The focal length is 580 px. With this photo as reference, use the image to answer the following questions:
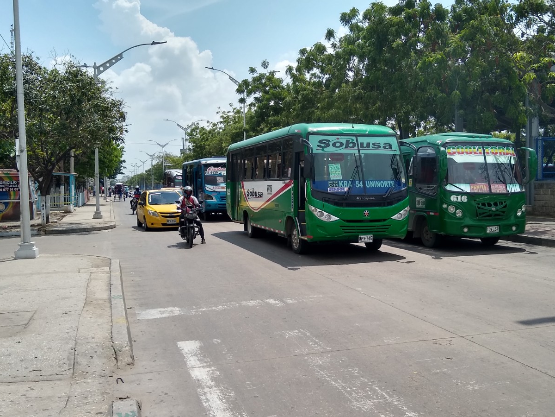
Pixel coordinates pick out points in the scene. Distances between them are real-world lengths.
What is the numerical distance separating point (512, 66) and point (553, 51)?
2.07 m

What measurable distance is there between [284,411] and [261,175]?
11836mm

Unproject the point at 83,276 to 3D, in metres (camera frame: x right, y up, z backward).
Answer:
(-3.38, -1.18, -10.34)

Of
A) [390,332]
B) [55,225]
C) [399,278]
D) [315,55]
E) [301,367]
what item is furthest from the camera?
[315,55]

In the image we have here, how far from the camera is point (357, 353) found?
19.0 feet

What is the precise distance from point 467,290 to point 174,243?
9.90 meters

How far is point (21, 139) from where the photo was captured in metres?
13.2

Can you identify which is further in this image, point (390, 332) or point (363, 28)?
point (363, 28)

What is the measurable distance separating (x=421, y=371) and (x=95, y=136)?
19.2 m

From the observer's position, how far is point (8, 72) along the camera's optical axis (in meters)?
19.7

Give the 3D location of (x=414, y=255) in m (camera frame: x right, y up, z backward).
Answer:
(3.11, -1.07, -13.08)

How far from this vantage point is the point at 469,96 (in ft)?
63.3

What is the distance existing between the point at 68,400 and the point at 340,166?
8.70m

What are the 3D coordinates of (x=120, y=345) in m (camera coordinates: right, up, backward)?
(-1.61, -1.40, -6.03)

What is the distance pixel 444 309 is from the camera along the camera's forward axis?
757 cm

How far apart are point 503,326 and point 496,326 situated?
8cm

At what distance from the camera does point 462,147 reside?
45.0 ft

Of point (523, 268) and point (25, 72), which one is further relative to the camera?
point (25, 72)

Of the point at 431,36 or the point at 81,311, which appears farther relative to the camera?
the point at 431,36

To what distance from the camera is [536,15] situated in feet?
58.8

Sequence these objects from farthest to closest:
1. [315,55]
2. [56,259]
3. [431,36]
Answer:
[315,55]
[431,36]
[56,259]

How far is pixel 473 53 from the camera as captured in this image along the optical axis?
722 inches

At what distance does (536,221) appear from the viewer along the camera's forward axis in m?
19.1
